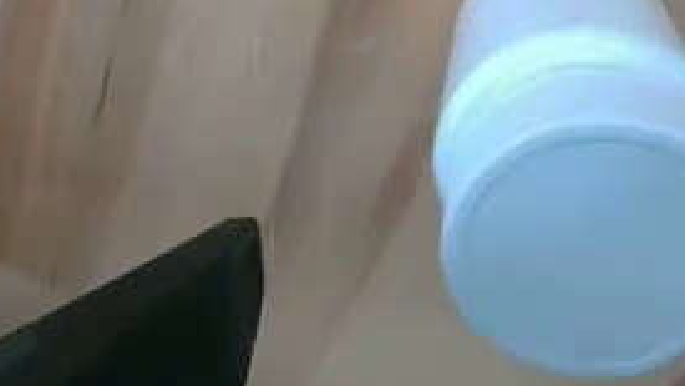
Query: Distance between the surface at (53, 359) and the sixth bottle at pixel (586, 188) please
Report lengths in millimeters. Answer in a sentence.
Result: The surface at (53, 359) and the sixth bottle at pixel (586, 188) sit about 53 millimeters from each other.
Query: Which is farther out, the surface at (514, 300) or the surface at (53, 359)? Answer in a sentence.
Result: Looking at the surface at (514, 300) and the surface at (53, 359), the one further back is the surface at (514, 300).
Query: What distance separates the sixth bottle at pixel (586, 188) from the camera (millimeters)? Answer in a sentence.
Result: From the viewpoint of this photo, the sixth bottle at pixel (586, 188) is 85 millimeters away.
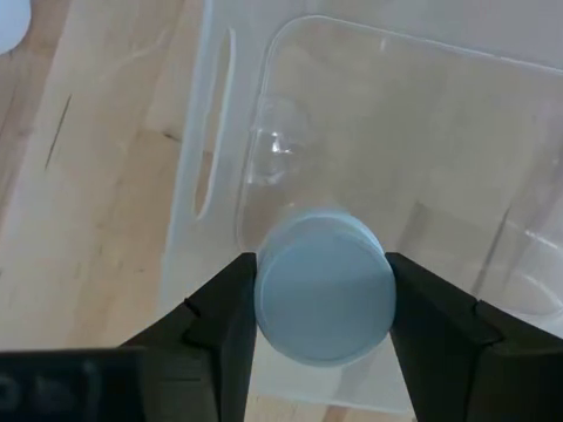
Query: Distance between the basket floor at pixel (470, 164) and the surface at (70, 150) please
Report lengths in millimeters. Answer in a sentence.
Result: The basket floor at pixel (470, 164) and the surface at (70, 150) sit about 187 millimeters from each other.
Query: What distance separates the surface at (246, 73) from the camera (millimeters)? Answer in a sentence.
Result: From the viewpoint of this photo, the surface at (246, 73) is 173 millimeters away.
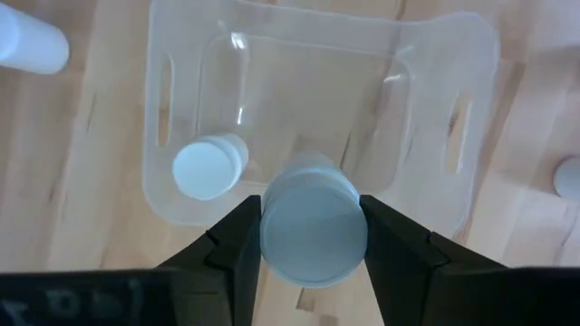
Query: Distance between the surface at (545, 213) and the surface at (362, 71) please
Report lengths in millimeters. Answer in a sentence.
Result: The surface at (545, 213) and the surface at (362, 71) sit about 221 millimeters from each other.
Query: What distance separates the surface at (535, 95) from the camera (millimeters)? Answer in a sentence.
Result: From the viewpoint of this photo, the surface at (535, 95) is 259 millimeters away.
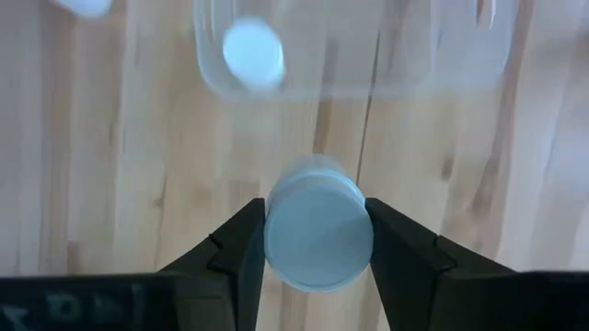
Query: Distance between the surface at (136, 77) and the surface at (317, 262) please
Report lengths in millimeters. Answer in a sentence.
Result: The surface at (136, 77) and the surface at (317, 262) sit about 253 millimeters from each other.
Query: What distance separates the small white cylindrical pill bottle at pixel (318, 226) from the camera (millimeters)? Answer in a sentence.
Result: From the viewpoint of this photo, the small white cylindrical pill bottle at pixel (318, 226) is 91 millimeters away.
